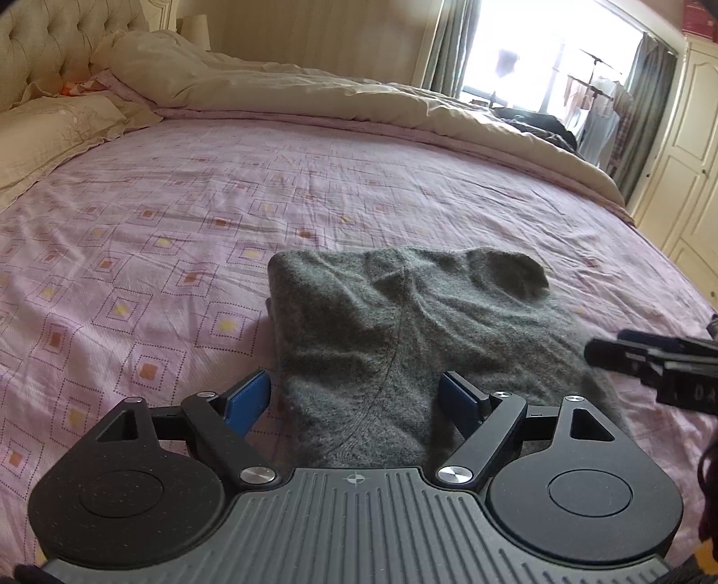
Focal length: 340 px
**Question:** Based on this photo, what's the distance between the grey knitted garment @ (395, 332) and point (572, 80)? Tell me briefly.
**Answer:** 117.8 inches or so.

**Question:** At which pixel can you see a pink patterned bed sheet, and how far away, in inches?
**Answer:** (157, 215), 11.4 inches

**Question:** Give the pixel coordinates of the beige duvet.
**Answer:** (313, 99)

